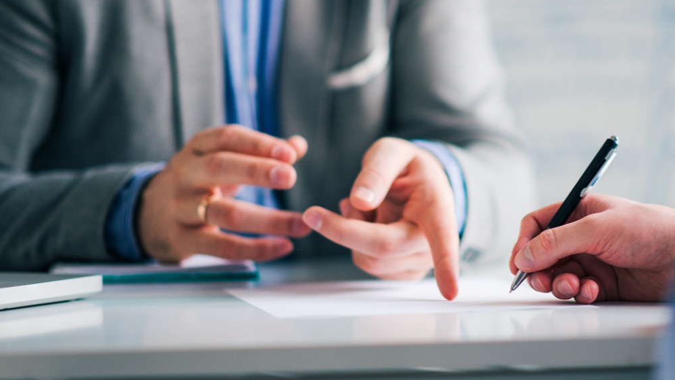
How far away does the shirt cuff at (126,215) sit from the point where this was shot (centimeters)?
Roughly 87.1 cm.
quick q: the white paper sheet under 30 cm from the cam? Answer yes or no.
No.
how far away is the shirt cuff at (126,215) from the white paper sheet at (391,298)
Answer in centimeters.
Roughly 30.0 cm.
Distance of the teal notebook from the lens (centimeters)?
Roughly 83.1 cm.
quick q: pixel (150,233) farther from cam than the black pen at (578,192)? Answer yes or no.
Yes.
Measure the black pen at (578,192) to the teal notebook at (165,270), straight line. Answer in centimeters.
Roughly 36.8 cm.
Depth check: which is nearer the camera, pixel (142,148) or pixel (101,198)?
Pixel (101,198).
